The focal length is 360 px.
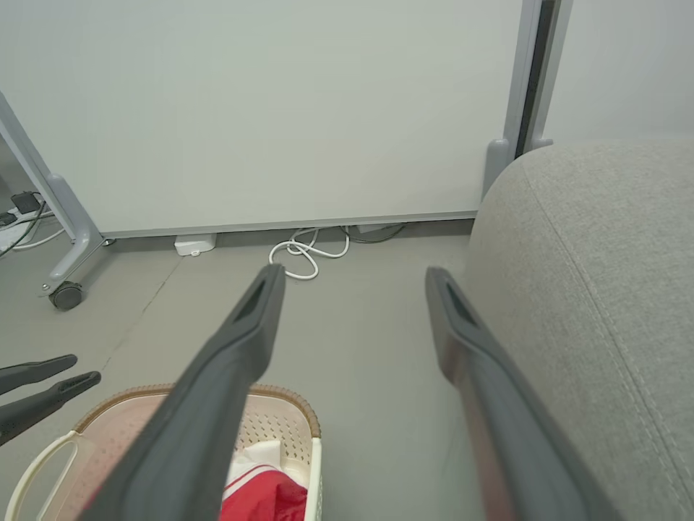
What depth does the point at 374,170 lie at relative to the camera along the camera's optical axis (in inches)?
28.38

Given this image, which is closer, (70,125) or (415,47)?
(415,47)

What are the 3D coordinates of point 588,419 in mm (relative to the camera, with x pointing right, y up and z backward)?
(139, -92, -195)

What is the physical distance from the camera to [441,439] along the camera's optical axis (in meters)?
0.49

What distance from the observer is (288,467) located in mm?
466

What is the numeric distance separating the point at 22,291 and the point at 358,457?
0.92 meters

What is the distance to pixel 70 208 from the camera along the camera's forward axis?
819mm

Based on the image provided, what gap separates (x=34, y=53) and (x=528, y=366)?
35.54 inches

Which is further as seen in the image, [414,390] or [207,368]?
[414,390]

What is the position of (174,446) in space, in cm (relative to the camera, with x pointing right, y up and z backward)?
(-2.9, -3.1, -5.9)

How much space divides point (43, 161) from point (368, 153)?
70.6 cm

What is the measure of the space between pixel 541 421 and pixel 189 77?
738 millimetres

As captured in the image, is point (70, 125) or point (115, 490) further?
point (70, 125)

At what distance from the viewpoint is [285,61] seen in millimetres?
599

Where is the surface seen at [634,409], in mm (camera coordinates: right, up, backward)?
(151, -78, -176)

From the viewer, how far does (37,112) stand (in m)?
0.69

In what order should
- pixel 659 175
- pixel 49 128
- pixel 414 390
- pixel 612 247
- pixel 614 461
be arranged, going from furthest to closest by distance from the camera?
pixel 49 128 → pixel 414 390 → pixel 659 175 → pixel 612 247 → pixel 614 461

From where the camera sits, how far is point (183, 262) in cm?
87.7

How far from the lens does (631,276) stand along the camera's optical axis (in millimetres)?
222

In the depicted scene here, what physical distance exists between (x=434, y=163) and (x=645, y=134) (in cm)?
39.5

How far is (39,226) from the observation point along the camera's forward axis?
3.642 ft

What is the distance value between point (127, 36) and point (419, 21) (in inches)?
19.25

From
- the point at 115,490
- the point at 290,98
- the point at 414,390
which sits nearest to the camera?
the point at 115,490
